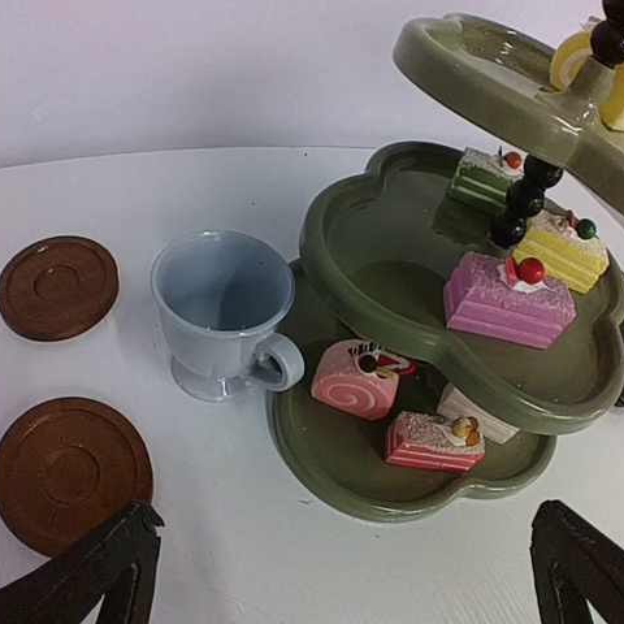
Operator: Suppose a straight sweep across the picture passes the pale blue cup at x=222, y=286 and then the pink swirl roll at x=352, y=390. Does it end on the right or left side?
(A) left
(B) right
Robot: B
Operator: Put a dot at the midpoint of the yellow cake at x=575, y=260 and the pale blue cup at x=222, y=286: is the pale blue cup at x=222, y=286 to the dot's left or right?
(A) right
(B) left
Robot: B
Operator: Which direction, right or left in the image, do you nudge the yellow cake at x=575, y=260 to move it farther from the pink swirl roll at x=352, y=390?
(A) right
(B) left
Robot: A
